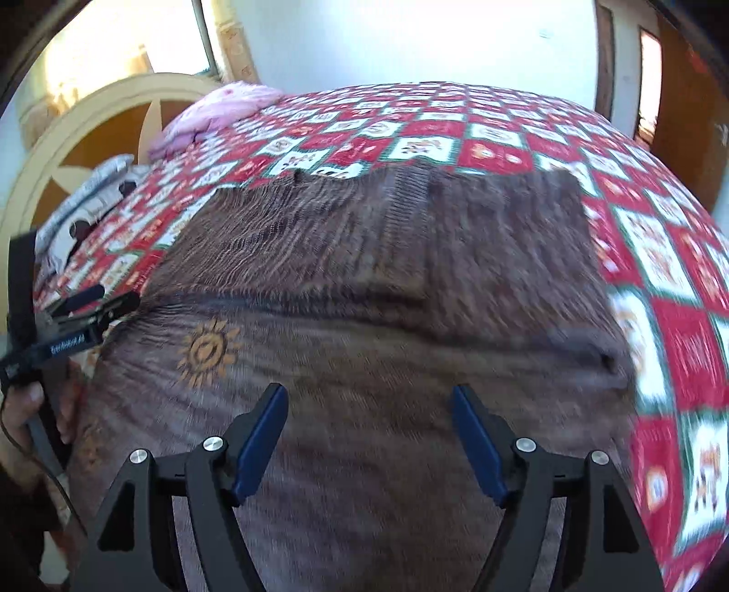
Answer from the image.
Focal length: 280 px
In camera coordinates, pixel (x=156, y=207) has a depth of 15.2 inches.
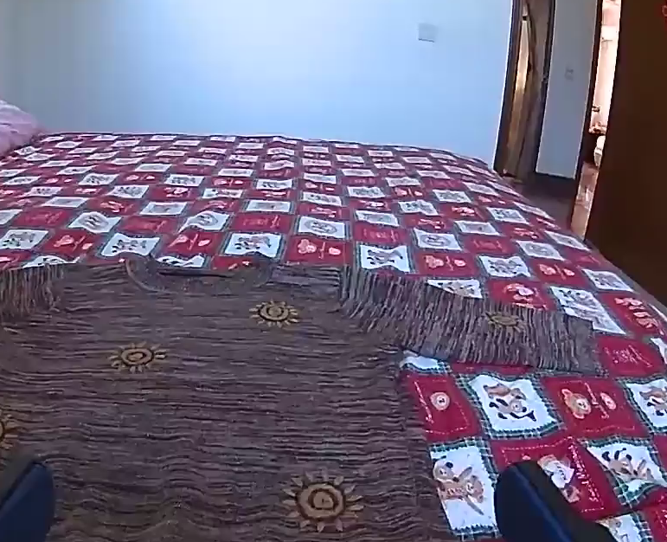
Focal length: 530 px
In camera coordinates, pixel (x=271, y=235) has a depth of 30.9 inches.
